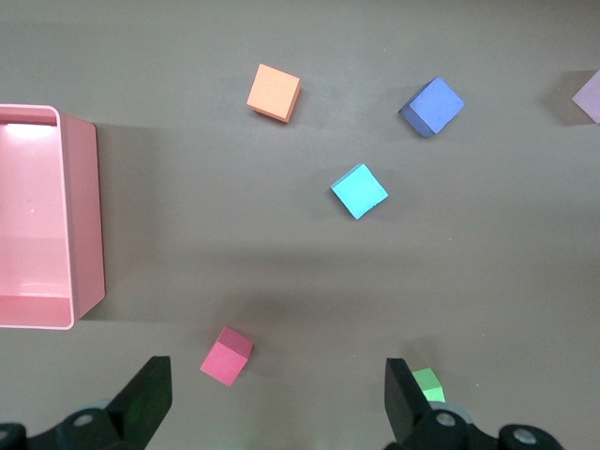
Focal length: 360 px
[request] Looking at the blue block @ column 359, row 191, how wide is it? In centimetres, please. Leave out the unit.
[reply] 6.0
